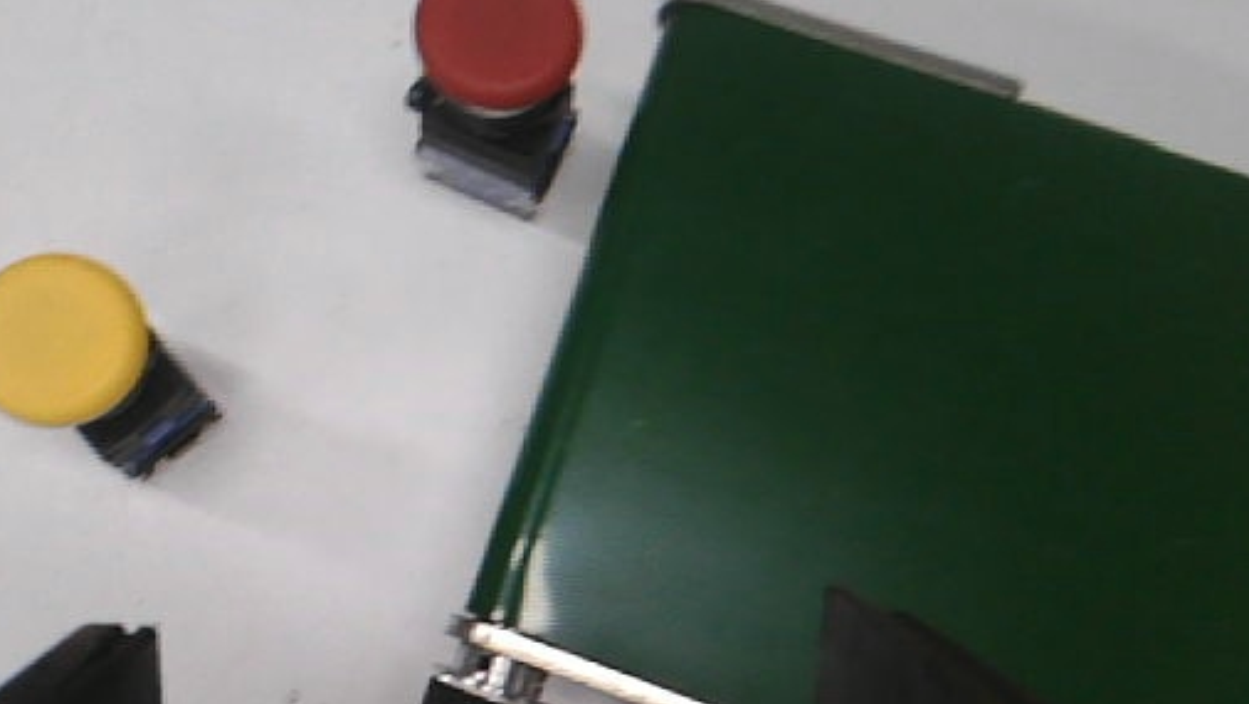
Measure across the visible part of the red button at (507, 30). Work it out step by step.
Real span: about 3.7 cm
Edges: (415, 30), (581, 30)
Span in pixels = 581 - 415 = 166 px
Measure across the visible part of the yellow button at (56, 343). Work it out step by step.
Real span: about 3.6 cm
Edges: (56, 255), (56, 423)
Span in pixels = 423 - 255 = 168 px
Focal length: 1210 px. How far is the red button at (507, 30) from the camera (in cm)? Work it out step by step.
Depth = focal length * real span / span in pixels = 1210 * 3.7 / 166 = 27.0 cm
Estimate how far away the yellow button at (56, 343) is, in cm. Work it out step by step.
Depth = focal length * real span / span in pixels = 1210 * 3.6 / 168 = 25.9 cm
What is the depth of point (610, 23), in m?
0.35
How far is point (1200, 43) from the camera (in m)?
0.35
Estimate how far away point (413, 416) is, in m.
0.33
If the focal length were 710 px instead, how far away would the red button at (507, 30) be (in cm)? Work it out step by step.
Depth = focal length * real span / span in pixels = 710 * 3.7 / 166 = 15.8 cm
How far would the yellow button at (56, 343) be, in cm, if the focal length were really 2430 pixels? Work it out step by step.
Depth = focal length * real span / span in pixels = 2430 * 3.6 / 168 = 52.1 cm
